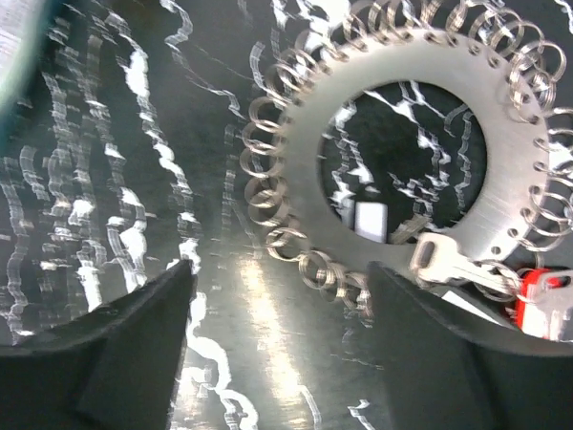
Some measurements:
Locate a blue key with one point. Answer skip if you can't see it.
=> skip
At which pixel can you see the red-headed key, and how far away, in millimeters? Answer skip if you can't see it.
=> (x=539, y=297), 179 mm
